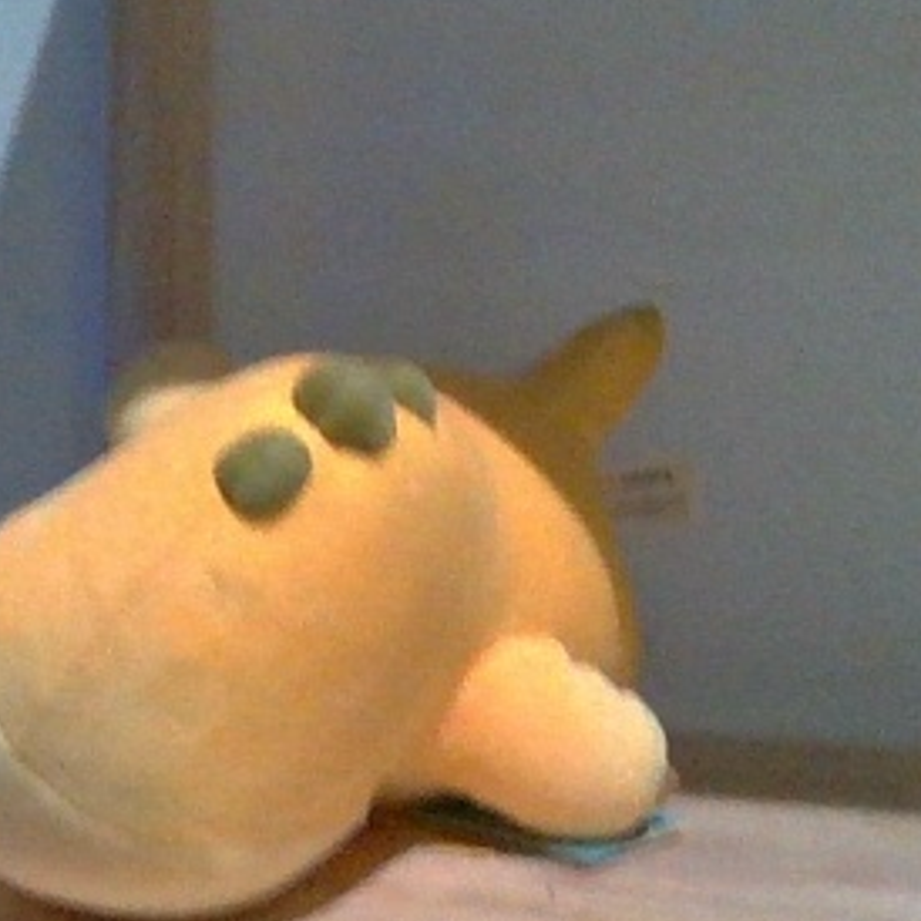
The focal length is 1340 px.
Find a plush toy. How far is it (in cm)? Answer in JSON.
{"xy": [327, 593], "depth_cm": 27.3}
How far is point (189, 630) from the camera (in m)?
0.265
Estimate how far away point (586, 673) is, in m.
0.344
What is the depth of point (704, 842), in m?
0.358
